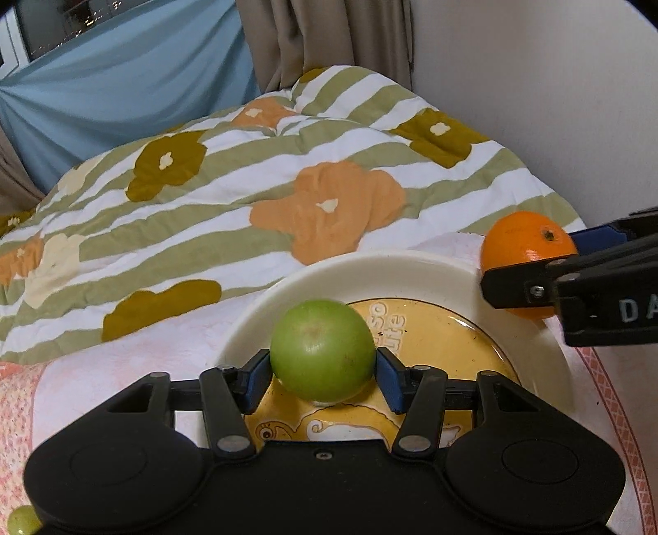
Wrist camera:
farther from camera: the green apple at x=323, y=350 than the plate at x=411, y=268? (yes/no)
No
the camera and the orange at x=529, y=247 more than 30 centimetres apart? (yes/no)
No
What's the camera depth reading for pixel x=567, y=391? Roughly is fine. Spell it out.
Eleven centimetres
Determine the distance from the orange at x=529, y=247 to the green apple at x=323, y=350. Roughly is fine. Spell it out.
Ten centimetres
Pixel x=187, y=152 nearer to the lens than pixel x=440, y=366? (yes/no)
No
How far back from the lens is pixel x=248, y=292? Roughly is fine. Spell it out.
Forty-five centimetres
